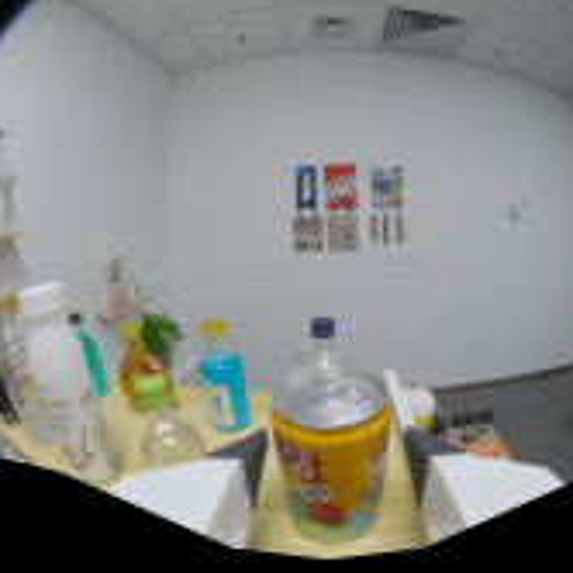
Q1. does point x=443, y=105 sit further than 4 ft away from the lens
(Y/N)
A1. Y

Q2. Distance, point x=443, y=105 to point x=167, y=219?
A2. Close to 6.9 ft.

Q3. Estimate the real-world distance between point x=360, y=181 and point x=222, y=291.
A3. About 3.8 ft.

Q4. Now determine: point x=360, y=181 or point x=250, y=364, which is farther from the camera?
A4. Point x=250, y=364 is further.

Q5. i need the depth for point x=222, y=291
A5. I'd estimate 6.7 ft.

